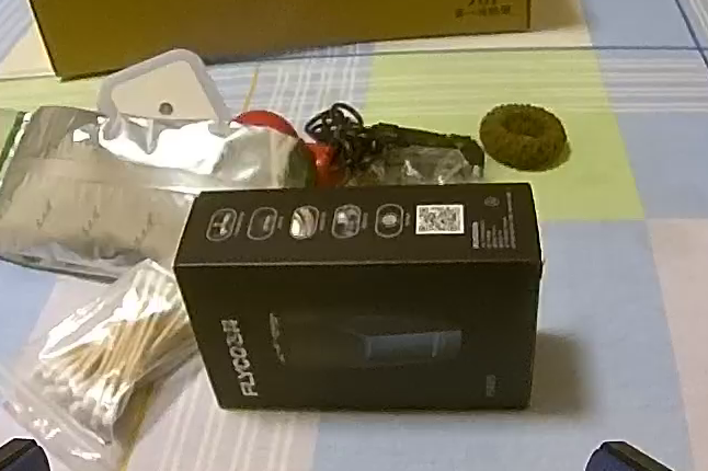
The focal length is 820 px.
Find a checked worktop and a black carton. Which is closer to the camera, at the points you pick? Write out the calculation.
Checked worktop: at (705, 284), depth ≈ 34.6 cm
Black carton: at (376, 306), depth ≈ 28.2 cm
Comparison: 28.2 < 34.6
Answer: black carton
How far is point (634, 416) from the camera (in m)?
0.302
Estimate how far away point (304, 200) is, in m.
0.297
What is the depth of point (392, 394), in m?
0.311
